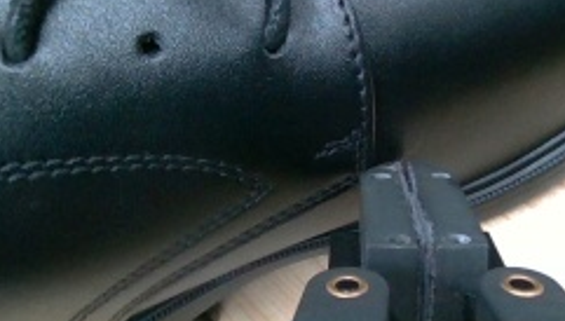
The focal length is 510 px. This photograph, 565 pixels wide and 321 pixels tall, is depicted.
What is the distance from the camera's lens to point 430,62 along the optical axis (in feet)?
0.285

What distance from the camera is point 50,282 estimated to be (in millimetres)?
98

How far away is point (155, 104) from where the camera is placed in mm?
76

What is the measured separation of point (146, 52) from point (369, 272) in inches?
1.73

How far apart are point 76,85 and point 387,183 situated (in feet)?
0.165

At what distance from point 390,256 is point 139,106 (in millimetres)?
42

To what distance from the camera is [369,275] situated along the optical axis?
0.231 feet

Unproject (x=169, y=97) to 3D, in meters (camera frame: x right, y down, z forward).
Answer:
(-0.016, -0.009, 0.076)

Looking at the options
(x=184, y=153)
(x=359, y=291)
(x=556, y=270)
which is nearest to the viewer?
(x=359, y=291)

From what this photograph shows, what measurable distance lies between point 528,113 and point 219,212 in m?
0.065

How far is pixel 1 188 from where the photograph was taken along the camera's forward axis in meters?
0.088

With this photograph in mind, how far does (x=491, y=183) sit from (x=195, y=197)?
2.57 inches

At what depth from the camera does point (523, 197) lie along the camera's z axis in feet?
0.425

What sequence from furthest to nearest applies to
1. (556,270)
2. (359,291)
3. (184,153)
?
(556,270) → (184,153) → (359,291)

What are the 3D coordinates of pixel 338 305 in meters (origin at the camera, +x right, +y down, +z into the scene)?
(0.007, 0.019, 0.065)

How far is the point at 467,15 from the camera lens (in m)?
0.087

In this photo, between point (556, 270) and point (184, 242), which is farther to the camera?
point (556, 270)

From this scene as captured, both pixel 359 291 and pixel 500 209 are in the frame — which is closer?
pixel 359 291

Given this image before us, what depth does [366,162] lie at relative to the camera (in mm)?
91

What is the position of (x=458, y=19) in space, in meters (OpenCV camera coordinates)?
(0.031, -0.025, 0.087)

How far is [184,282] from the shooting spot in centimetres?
9.6

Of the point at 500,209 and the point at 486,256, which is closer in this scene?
the point at 486,256
